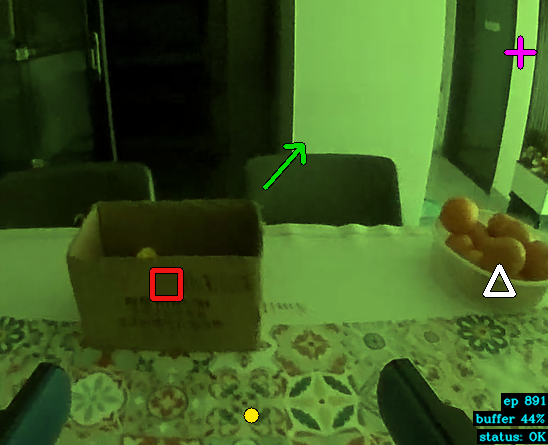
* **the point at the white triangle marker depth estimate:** 0.58 m
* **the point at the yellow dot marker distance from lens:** 0.45 m
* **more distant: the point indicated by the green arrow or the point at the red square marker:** the point indicated by the green arrow
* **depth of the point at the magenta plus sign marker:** 2.39 m
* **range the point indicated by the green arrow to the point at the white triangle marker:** 1.14 m
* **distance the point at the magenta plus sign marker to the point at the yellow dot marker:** 2.95 m
